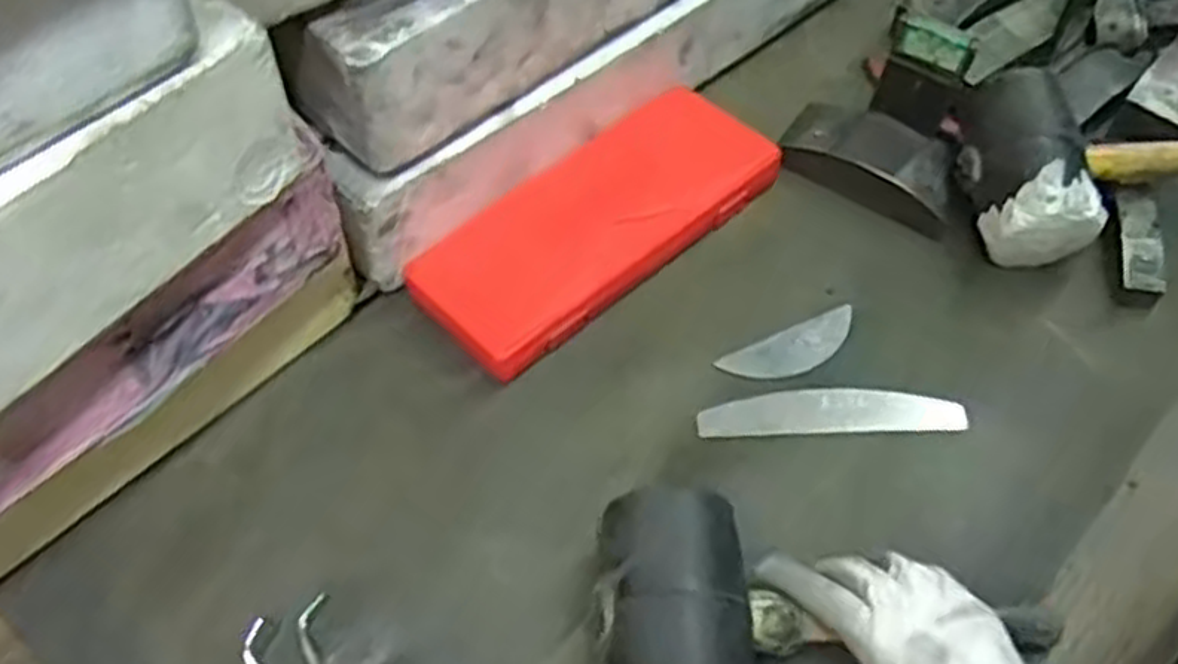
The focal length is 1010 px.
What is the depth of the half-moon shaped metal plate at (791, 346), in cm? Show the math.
Endpoints: (715, 367), (852, 307)
Real size ≈ 9.3 cm
Size in pixels = √((852 - 715)² + (367 - 307)²) = 150 px
Distance from the camera = focal length · real size / size in pixels = 1010 · 9.3 / 150 = 62.6 cm
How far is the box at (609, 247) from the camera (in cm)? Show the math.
Endpoints: (448, 331), (738, 118)
Real size ≈ 23.4 cm
Size in pixels = √((738 - 448)² + (331 - 118)²) = 360 px
Distance from the camera = focal length · real size / size in pixels = 1010 · 23.4 / 360 = 65.7 cm
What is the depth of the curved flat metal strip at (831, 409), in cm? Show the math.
Endpoints: (697, 415), (965, 408)
Real size ≈ 15.9 cm
Size in pixels = √((965 - 697)² + (415 - 408)²) = 268 px
Distance from the camera = focal length · real size / size in pixels = 1010 · 15.9 / 268 = 59.9 cm
